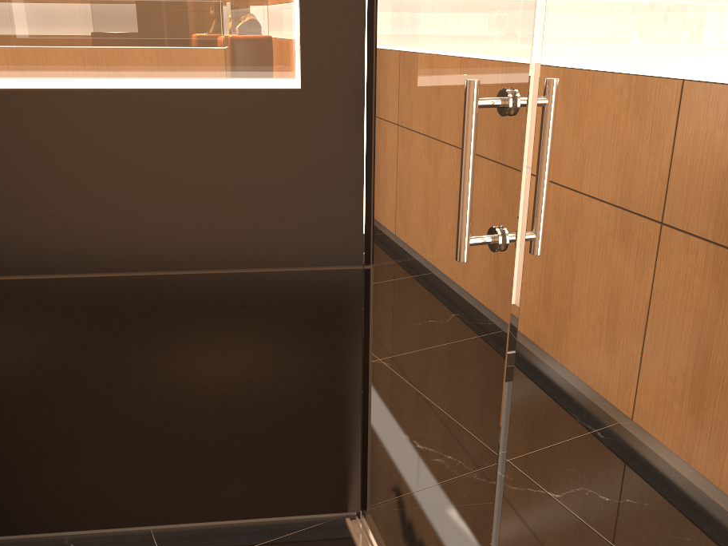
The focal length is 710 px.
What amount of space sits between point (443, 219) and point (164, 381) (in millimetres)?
1109

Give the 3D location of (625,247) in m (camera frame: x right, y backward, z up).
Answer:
(1.04, -2.83, 0.10)

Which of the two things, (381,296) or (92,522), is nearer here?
(381,296)

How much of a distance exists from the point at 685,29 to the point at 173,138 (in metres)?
1.76

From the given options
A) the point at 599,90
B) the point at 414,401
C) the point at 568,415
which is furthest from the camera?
the point at 568,415

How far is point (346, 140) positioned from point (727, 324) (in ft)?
4.67

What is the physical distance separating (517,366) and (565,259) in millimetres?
640

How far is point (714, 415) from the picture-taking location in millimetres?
2460

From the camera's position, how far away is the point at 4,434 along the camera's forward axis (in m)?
2.16

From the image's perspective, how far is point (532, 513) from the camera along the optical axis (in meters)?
2.49

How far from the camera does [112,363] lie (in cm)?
212

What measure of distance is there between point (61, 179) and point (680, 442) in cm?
230

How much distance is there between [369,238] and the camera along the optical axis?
2.02 meters

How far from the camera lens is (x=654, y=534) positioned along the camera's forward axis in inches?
94.4

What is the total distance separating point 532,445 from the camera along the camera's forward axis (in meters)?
2.89

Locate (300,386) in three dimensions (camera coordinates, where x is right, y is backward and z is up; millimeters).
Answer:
(-199, -2225, -357)

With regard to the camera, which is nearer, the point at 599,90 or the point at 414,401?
the point at 414,401

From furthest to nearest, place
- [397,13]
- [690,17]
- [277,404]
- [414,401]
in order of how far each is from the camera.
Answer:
1. [690,17]
2. [277,404]
3. [414,401]
4. [397,13]

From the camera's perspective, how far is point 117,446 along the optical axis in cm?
222

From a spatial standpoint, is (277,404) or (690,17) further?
(690,17)

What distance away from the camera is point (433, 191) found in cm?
155

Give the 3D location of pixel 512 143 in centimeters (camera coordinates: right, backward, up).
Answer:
(25, -120, 22)

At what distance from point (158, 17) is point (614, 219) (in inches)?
75.8
